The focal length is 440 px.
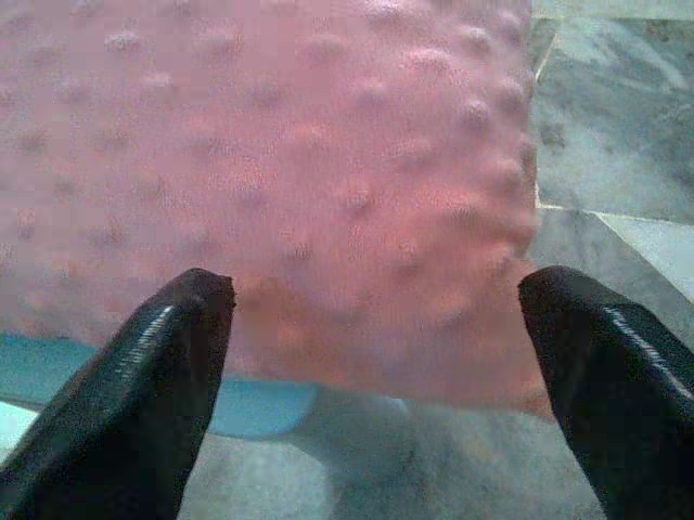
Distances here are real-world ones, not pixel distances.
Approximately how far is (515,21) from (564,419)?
0.119 meters

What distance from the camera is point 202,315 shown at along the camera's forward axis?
0.078 m

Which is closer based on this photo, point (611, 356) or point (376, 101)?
point (611, 356)

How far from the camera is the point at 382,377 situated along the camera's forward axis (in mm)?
117

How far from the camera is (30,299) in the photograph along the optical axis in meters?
0.129

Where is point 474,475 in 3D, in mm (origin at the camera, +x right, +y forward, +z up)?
(120, 421, -207)

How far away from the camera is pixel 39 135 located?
12.4cm

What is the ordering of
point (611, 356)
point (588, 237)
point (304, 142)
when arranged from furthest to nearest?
point (588, 237) > point (304, 142) > point (611, 356)

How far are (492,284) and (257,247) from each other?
0.199 ft

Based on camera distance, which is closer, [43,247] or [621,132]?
[43,247]

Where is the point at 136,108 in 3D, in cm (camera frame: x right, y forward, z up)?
(-5.8, 12.0, 4.1)

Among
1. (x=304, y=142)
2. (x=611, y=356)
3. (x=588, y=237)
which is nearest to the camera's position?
(x=611, y=356)

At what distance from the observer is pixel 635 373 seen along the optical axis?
0.207 ft

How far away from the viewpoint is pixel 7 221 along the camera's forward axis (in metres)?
0.125

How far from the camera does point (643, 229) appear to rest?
49.7cm

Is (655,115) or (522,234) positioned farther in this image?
(655,115)

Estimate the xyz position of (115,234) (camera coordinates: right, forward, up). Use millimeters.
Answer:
(-63, 118, 7)

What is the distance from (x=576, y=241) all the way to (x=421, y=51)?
0.456m

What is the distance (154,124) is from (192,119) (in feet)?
0.036

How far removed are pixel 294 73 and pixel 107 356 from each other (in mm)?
84

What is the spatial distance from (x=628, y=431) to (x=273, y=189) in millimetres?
88

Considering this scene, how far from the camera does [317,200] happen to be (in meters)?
0.111

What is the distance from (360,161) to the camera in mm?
112
